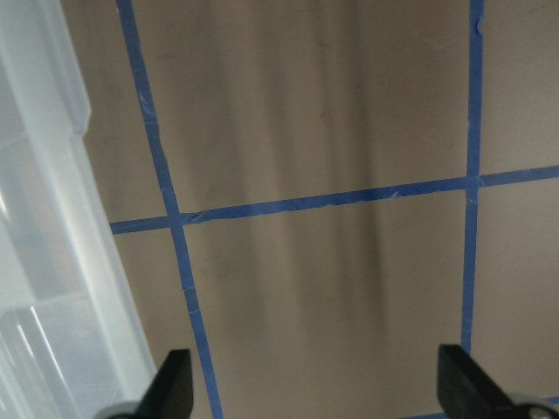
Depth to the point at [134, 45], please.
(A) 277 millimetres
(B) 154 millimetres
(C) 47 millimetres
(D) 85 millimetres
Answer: A
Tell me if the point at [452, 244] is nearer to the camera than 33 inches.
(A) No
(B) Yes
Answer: B
